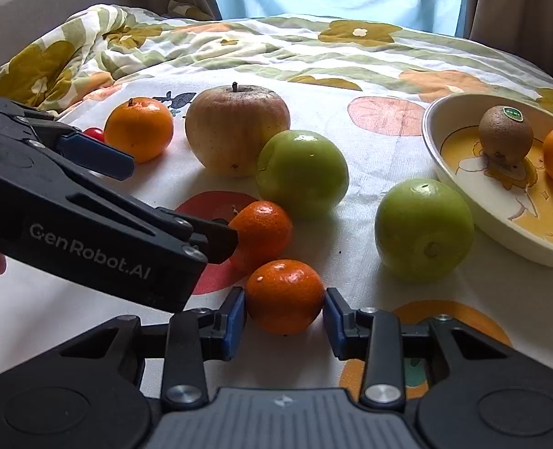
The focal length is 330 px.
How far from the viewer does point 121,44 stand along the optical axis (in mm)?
993

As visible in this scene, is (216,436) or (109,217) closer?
(216,436)

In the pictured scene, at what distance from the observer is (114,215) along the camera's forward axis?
0.09 m

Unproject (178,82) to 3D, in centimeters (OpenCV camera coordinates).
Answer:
(-12.1, -17.4, 37.9)

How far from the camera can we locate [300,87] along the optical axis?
345 millimetres

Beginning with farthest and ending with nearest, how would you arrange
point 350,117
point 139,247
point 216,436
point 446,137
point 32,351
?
point 350,117, point 446,137, point 32,351, point 139,247, point 216,436

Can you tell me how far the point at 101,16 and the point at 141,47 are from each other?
0.20m

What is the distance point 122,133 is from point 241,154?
10.5 cm

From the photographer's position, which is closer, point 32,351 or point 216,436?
point 216,436

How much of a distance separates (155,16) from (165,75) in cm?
70.8

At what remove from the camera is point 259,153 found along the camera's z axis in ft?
0.69

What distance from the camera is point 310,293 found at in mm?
129

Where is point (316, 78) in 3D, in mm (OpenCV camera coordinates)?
(96, -347, 750)

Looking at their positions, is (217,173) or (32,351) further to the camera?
(217,173)

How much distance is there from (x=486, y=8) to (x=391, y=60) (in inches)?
25.74

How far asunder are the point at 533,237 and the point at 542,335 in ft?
0.18

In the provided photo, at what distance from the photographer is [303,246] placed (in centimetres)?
19.5

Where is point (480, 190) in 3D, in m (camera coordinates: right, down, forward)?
(0.144, -0.023, 0.208)

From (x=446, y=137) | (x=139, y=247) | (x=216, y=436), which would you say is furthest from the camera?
(x=446, y=137)

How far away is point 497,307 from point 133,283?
17.6cm

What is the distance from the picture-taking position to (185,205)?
0.742ft

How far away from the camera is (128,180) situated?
0.25 m

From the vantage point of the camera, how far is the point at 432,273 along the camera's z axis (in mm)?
153
